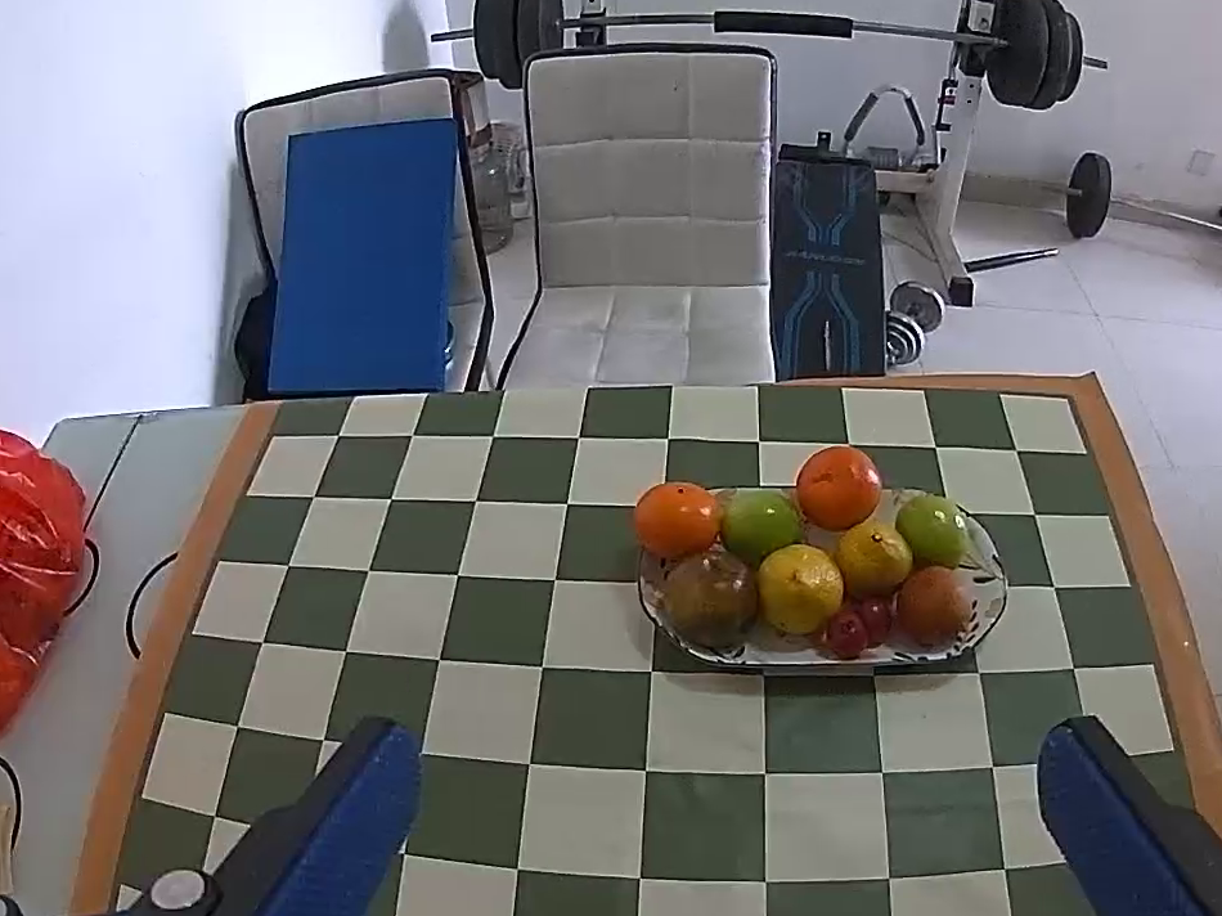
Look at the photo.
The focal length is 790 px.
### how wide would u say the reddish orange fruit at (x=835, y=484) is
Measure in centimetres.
6.4

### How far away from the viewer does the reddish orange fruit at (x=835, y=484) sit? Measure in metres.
0.576

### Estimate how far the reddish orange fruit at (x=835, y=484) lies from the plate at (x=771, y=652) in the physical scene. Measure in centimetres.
13.1

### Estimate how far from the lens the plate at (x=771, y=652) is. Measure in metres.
0.548

